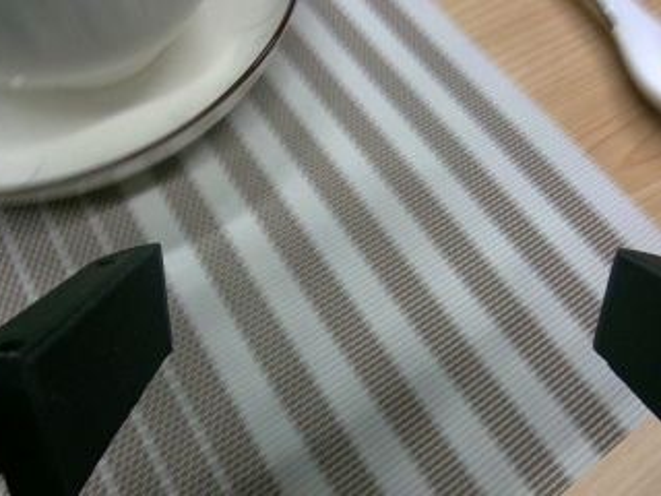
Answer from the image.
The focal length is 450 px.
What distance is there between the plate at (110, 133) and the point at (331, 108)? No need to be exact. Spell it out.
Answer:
eight centimetres
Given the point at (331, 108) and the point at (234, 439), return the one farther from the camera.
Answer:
the point at (331, 108)
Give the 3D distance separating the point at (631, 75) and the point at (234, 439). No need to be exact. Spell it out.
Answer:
twenty centimetres
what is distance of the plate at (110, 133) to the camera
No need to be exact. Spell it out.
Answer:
sixteen centimetres
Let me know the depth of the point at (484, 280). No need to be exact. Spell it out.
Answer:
fifteen centimetres
